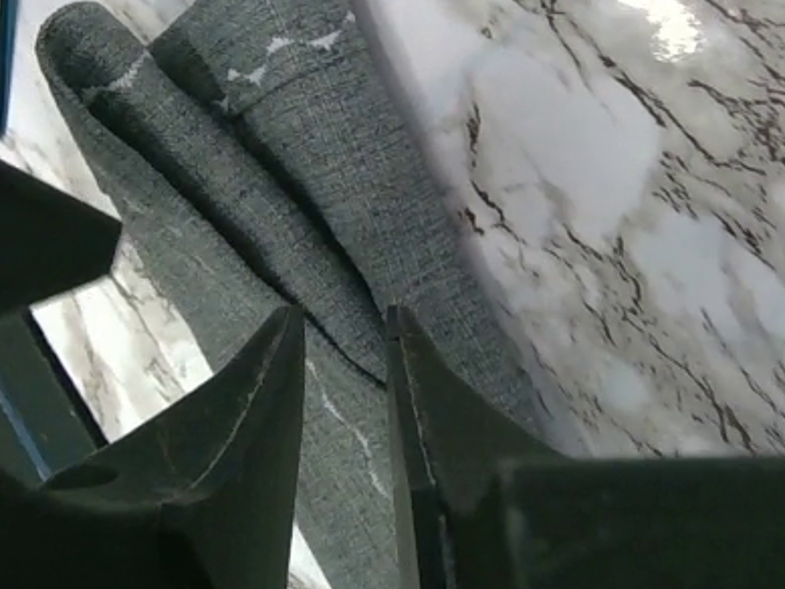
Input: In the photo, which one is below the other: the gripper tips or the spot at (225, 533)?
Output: The spot at (225, 533)
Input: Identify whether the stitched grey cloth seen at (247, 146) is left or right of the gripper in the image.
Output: Left
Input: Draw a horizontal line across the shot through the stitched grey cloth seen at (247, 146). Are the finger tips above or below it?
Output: Below
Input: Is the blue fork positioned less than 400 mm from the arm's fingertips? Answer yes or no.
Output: Yes
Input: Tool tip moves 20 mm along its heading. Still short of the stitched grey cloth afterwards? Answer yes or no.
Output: Yes
